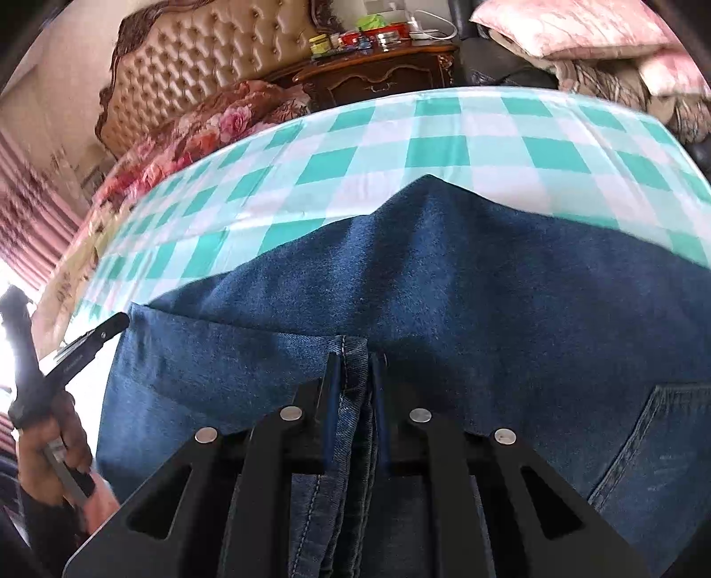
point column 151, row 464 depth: 0.134 m
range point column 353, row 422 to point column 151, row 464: 0.176 m
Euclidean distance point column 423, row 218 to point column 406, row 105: 0.249 m
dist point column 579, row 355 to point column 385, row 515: 0.113 m
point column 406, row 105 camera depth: 0.285 m
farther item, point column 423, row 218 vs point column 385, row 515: Point column 423, row 218
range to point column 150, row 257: 0.326 m
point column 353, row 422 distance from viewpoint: 0.107 m
